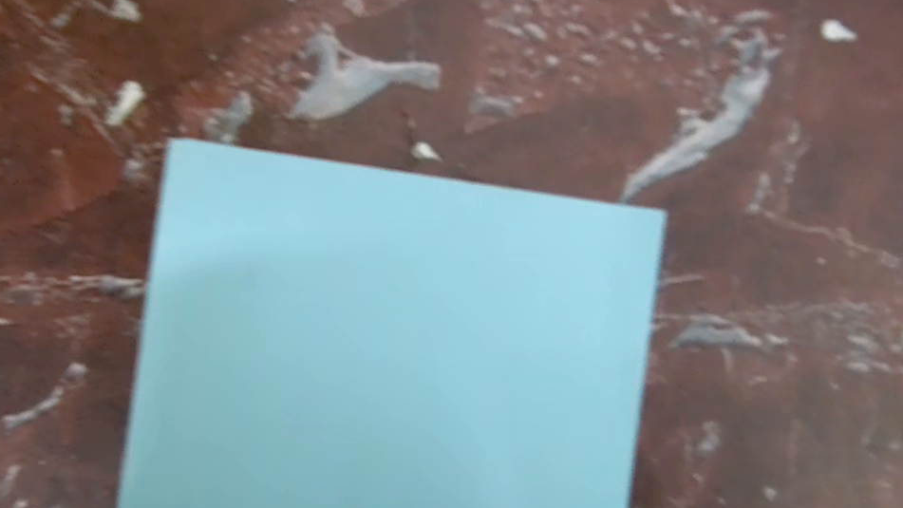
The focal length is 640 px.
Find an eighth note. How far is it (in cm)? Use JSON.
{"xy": [385, 445], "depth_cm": 9.9}
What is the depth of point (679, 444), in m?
0.110
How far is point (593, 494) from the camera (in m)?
0.099
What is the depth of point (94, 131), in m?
0.111
